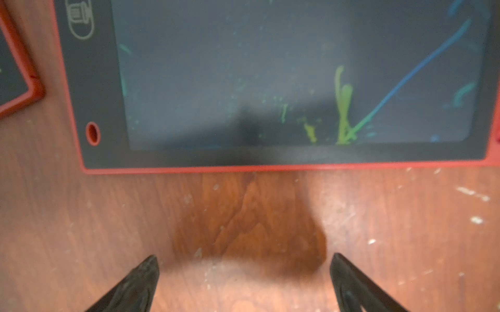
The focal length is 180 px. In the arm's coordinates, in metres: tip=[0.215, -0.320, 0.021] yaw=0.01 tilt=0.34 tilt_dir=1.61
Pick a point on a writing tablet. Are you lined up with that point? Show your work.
Writing tablet: at (216, 85)
Going straight down, the gripper lands at: (246, 252)
Error right in the image ≈ -0.014 m
Error up in the image ≈ 0.086 m
Image right, in the arm's axes = (cos(yaw), sin(yaw)) = (cos(0.01), sin(0.01)) = (1.000, 0.010)
Image up, in the arm's axes = (-sin(yaw), cos(yaw)) = (-0.010, 1.000)
Move = error right * image right + error up * image up = -0.014 * (1.000, 0.010) + 0.086 * (-0.010, 1.000) = (-0.015, 0.086) m
Target = tip + move = (0.215, -0.320) + (-0.015, 0.086) = (0.200, -0.234) m
Distance to move = sqrt((-0.015)^2 + 0.086^2) = 0.087 m
Lined up (within 0.02 m)? 0.087 >= 0.02, so no
